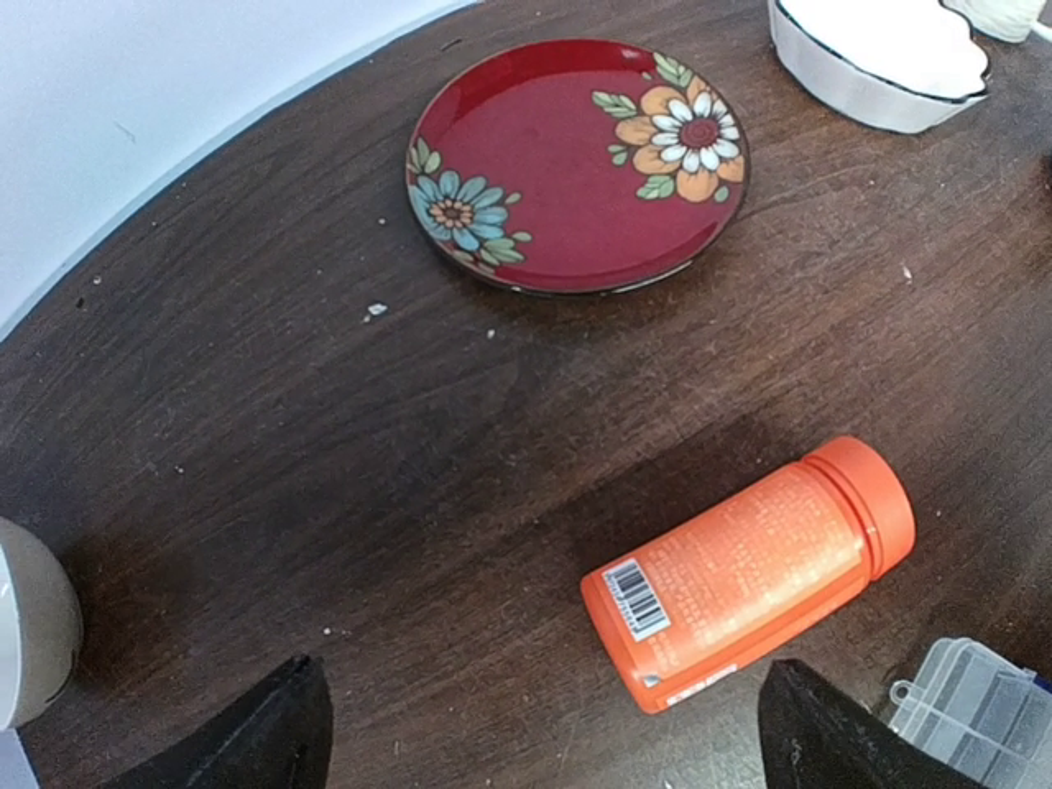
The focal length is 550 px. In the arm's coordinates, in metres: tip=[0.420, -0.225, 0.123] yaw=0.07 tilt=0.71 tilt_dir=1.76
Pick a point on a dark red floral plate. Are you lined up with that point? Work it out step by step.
Dark red floral plate: at (576, 165)
Spot straight below the gripper: (577, 631)
Error right in the picture ≈ 0.003 m
Error up in the picture ≈ 0.202 m
Picture right, in the arm's axes = (cos(yaw), sin(yaw)) = (cos(0.07), sin(0.07)) = (0.998, 0.070)
Picture up, in the arm's axes = (-sin(yaw), cos(yaw)) = (-0.070, 0.998)
Move = error right · picture right + error up · picture up = 0.003 · (0.998, 0.070) + 0.202 · (-0.070, 0.998) = (-0.011, 0.202) m
Goal = tip + move = (0.420, -0.225) + (-0.011, 0.202) = (0.409, -0.023) m
Distance to move = √((-0.011)² + 0.202²) = 0.202 m
Lined up (within 0.02 m)? 0.202 ≥ 0.02, so no
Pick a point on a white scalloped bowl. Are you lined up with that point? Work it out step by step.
White scalloped bowl: at (867, 97)
Spot straight below the gripper: (577, 631)
Error right in the picture ≈ 0.156 m
Error up in the picture ≈ 0.241 m
Picture right, in the arm's axes = (cos(yaw), sin(yaw)) = (cos(0.07), sin(0.07)) = (0.998, 0.070)
Picture up, in the arm's axes = (-sin(yaw), cos(yaw)) = (-0.070, 0.998)
Move = error right · picture right + error up · picture up = 0.156 · (0.998, 0.070) + 0.241 · (-0.070, 0.998) = (0.139, 0.251) m
Goal = tip + move = (0.420, -0.225) + (0.139, 0.251) = (0.559, 0.026) m
Distance to move = √(0.139² + 0.251²) = 0.287 m
Lined up (within 0.02 m)? 0.287 ≥ 0.02, so no
